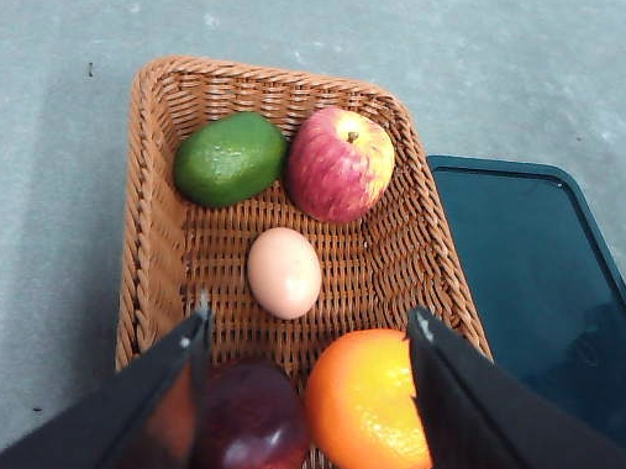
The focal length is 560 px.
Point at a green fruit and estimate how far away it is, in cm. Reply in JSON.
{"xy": [230, 161], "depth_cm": 34.5}
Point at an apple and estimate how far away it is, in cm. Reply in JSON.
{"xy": [340, 167], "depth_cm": 35.1}
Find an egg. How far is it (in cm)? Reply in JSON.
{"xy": [284, 272], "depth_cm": 32.7}
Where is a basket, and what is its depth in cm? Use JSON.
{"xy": [389, 262], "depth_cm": 37.9}
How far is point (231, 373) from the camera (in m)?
0.264
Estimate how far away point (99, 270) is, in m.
0.343
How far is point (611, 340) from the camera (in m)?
0.429
